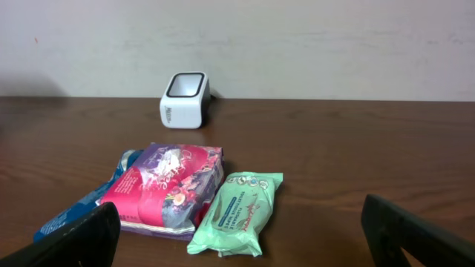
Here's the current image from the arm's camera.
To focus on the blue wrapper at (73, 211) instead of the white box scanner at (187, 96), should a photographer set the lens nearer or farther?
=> Nearer
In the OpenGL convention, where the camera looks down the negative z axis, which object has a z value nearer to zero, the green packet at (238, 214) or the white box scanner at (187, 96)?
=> The green packet
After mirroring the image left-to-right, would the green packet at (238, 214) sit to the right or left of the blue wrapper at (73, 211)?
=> Left
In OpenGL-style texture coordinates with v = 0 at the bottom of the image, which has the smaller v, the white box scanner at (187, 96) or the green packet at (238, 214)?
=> The green packet
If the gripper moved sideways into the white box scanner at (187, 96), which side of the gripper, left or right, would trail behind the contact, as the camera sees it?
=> Right
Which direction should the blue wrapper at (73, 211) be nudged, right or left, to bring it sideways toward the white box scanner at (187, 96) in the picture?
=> Right
